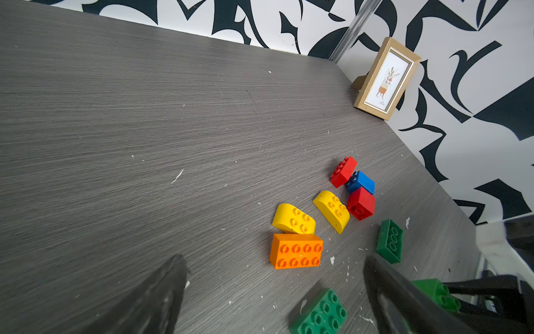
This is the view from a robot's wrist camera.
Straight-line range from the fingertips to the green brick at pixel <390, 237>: 0.307 meters.
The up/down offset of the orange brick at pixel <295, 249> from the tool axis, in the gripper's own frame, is 0.099 meters down.
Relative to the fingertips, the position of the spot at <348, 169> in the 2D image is higher.
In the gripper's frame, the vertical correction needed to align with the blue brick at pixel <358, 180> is 0.099 meters down.
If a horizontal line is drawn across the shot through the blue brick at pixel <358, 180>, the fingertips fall below it.
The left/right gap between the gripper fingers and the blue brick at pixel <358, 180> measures 0.162 meters to the right.
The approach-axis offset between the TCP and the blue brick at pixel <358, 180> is 0.233 meters.
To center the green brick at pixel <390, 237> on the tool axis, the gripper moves 0.201 meters to the right and 0.164 meters down.
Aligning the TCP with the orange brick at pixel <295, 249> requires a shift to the right.
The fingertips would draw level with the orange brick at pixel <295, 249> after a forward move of 0.090 meters.
